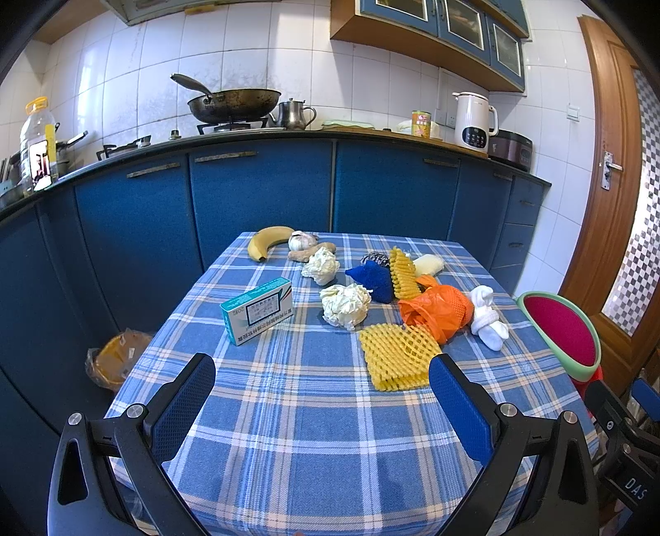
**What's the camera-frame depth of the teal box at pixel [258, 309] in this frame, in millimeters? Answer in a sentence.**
From where the picture was taken, the teal box at pixel [258, 309] is about 279mm away.

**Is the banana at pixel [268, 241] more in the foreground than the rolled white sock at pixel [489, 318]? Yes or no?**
no

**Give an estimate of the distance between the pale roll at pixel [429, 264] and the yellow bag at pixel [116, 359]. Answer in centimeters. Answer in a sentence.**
In the real scene, the pale roll at pixel [429, 264] and the yellow bag at pixel [116, 359] are separated by 90cm, point to point.

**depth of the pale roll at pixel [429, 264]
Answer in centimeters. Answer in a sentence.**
From the lens, the pale roll at pixel [429, 264] is about 42cm away.

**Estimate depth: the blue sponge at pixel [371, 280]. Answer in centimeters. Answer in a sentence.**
From the viewpoint of this photo, the blue sponge at pixel [371, 280] is 34cm away.

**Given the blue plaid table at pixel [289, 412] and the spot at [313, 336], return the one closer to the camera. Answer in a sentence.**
Between the blue plaid table at pixel [289, 412] and the spot at [313, 336], the lens is nearest to the blue plaid table at pixel [289, 412].

